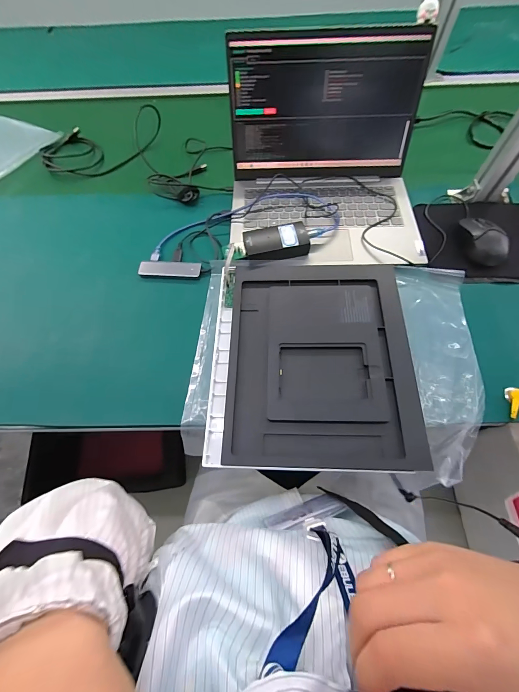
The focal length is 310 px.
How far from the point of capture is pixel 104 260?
54.3 cm

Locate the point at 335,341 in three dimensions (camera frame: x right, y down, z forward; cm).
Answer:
(10.8, -0.6, 43.4)

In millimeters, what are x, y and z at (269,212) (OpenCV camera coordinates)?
(19, -244, 562)

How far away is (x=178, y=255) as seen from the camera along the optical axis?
1.761ft

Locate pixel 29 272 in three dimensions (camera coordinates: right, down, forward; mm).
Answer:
(-401, -129, 534)

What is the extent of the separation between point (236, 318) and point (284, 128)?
376 millimetres

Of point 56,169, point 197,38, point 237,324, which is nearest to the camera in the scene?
point 237,324

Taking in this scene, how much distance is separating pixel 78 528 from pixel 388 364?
0.375 meters

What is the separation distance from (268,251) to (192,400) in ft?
0.852

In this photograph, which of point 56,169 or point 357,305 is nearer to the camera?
point 357,305

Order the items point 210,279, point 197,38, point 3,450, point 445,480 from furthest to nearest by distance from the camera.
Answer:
point 197,38 > point 3,450 > point 210,279 > point 445,480

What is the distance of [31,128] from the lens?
73.7 centimetres

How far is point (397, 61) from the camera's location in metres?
0.491

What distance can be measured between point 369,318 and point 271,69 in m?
0.444

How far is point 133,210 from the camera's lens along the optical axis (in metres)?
0.590

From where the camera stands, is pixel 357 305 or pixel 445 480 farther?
pixel 357 305

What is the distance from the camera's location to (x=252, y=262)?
0.502 meters

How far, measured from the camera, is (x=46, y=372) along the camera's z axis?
0.480 m

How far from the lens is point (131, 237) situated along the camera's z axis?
56.5cm

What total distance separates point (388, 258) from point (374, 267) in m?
0.042

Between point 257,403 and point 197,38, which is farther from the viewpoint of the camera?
point 197,38

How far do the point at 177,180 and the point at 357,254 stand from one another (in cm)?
39.4

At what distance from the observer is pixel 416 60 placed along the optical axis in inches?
19.26
